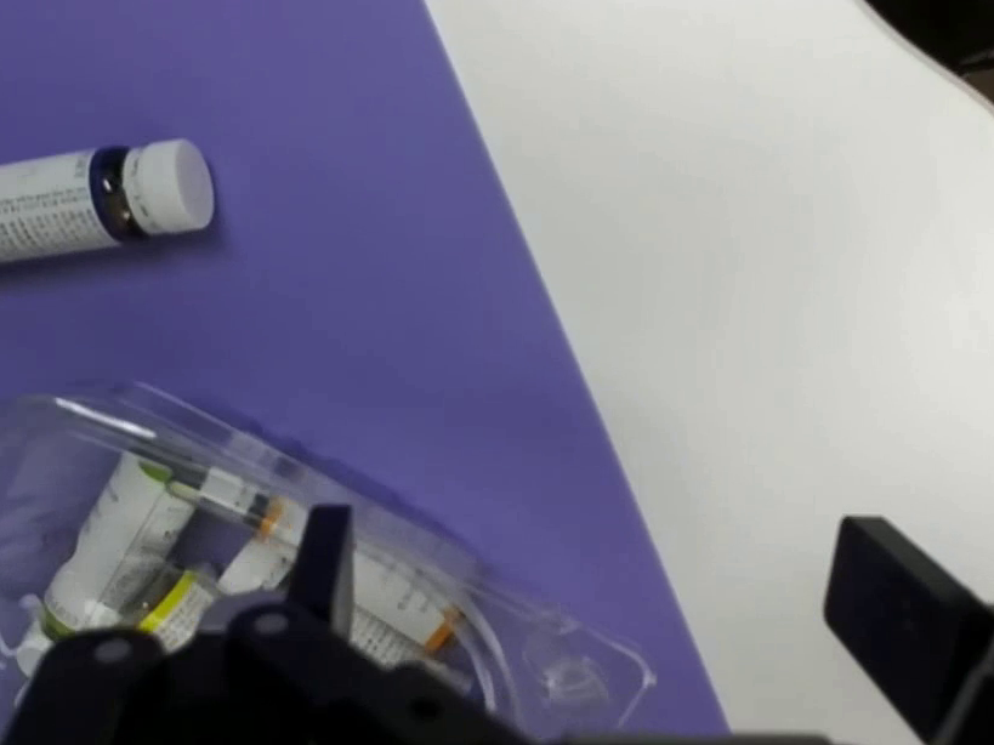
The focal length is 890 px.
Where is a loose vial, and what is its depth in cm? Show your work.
Pixel: (26, 208)
Edge pixels: (48, 156), (65, 256)
Apparent span = sqrt((65 - 48)^2 + (256 - 156)^2) = 101 px
True span: about 2.4 cm
Depth = focal length * true span / apparent span = 890 * 2.4 / 101 = 21.1 cm
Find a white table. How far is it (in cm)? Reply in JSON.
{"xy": [680, 242], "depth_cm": 21.7}
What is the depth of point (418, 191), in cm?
22.6
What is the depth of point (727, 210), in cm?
21.3
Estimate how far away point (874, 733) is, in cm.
24.2
